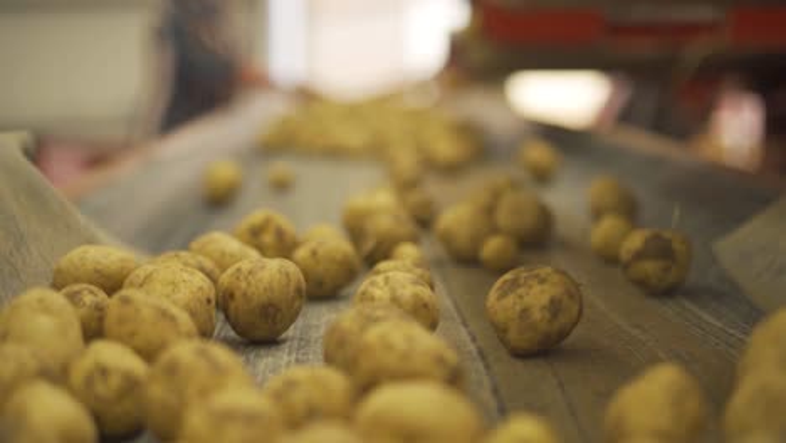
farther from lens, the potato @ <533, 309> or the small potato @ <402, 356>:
The potato
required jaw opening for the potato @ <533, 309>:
0.053 m
